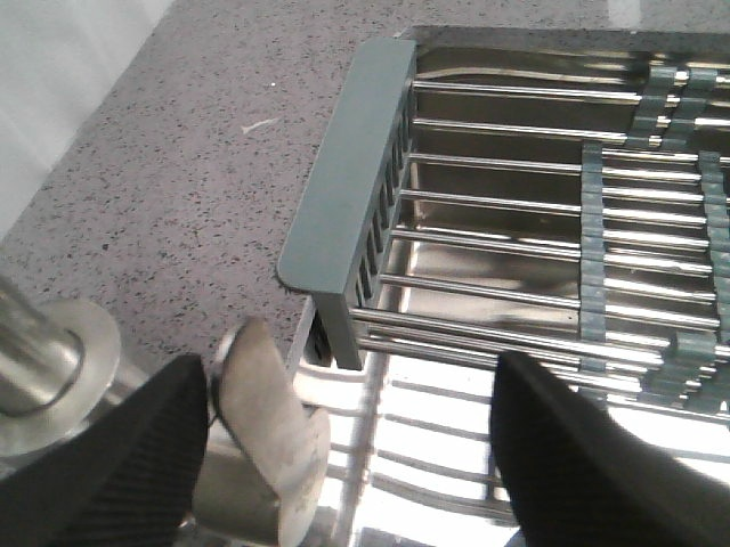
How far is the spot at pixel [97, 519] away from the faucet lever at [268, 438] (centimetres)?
6.7 centimetres or so.
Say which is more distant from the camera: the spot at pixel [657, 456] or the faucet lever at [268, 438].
The faucet lever at [268, 438], I'd say.
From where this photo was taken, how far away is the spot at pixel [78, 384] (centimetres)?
Depth: 14.8 centimetres.
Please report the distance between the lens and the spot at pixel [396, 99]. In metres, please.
I'd estimate 0.321 metres.
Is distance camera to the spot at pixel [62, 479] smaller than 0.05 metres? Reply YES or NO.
NO.
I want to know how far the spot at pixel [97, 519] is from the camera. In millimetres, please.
The camera is 68 millimetres from the spot at pixel [97, 519].
